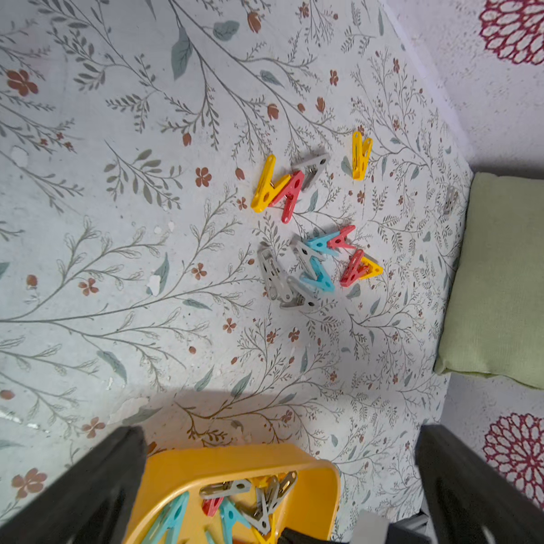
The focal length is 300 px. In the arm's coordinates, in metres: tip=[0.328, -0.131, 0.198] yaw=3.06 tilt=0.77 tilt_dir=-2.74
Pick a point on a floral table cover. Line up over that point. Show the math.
Floral table cover: at (81, 127)
Going straight down, the gripper lands at: (129, 310)
Offset right in the picture ≈ -0.021 m
Offset up in the picture ≈ 0.126 m
Picture right, in the arm's axes = (cos(yaw), sin(yaw)) = (cos(3.06), sin(3.06)) = (-0.997, 0.082)
Picture up, in the arm's axes = (-sin(yaw), cos(yaw)) = (-0.082, -0.997)
Move = offset right * picture right + offset up * picture up = -0.021 * (-0.997, 0.082) + 0.126 * (-0.082, -0.997) = (0.011, -0.127) m
Target = tip + move = (0.328, -0.131) + (0.011, -0.127) = (0.339, -0.258) m
Distance to move = sqrt(0.011^2 + (-0.127)^2) = 0.127 m
Already lined up (within 0.02 m)? 0.127 >= 0.02, so no
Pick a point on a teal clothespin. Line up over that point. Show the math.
Teal clothespin: at (172, 514)
Going straight down, the gripper lands at: (129, 310)
Offset right in the picture ≈ 0.018 m
Offset up in the picture ≈ -0.171 m
Picture right, in the arm's axes = (cos(yaw), sin(yaw)) = (cos(3.06), sin(3.06)) = (-0.997, 0.082)
Picture up, in the arm's axes = (-sin(yaw), cos(yaw)) = (-0.082, -0.997)
Move = offset right * picture right + offset up * picture up = 0.018 * (-0.997, 0.082) + (-0.171) * (-0.082, -0.997) = (-0.004, 0.172) m
Target = tip + move = (0.328, -0.131) + (-0.004, 0.172) = (0.324, 0.041) m
Distance to move = sqrt((-0.004)^2 + 0.172^2) = 0.172 m
Already lined up (within 0.02 m)? 0.172 >= 0.02, so no
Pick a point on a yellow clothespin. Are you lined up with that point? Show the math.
Yellow clothespin: at (359, 148)
Going straight down, the gripper lands at: (129, 310)
Offset right in the picture ≈ 0.281 m
Offset up in the picture ≈ 0.154 m
Picture right, in the arm's axes = (cos(yaw), sin(yaw)) = (cos(3.06), sin(3.06)) = (-0.997, 0.082)
Picture up, in the arm's axes = (-sin(yaw), cos(yaw)) = (-0.082, -0.997)
Move = offset right * picture right + offset up * picture up = 0.281 * (-0.997, 0.082) + 0.154 * (-0.082, -0.997) = (-0.293, -0.130) m
Target = tip + move = (0.328, -0.131) + (-0.293, -0.130) = (0.035, -0.261) m
Distance to move = sqrt((-0.293)^2 + (-0.130)^2) = 0.321 m
Lined up (within 0.02 m)? 0.321 >= 0.02, so no
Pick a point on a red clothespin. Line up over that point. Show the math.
Red clothespin: at (293, 189)
Going straight down, the gripper lands at: (129, 310)
Offset right in the picture ≈ 0.164 m
Offset up in the picture ≈ 0.097 m
Picture right, in the arm's axes = (cos(yaw), sin(yaw)) = (cos(3.06), sin(3.06)) = (-0.997, 0.082)
Picture up, in the arm's axes = (-sin(yaw), cos(yaw)) = (-0.082, -0.997)
Move = offset right * picture right + offset up * picture up = 0.164 * (-0.997, 0.082) + 0.097 * (-0.082, -0.997) = (-0.171, -0.083) m
Target = tip + move = (0.328, -0.131) + (-0.171, -0.083) = (0.157, -0.214) m
Distance to move = sqrt((-0.171)^2 + (-0.083)^2) = 0.190 m
Already lined up (within 0.02 m)? 0.190 >= 0.02, so no
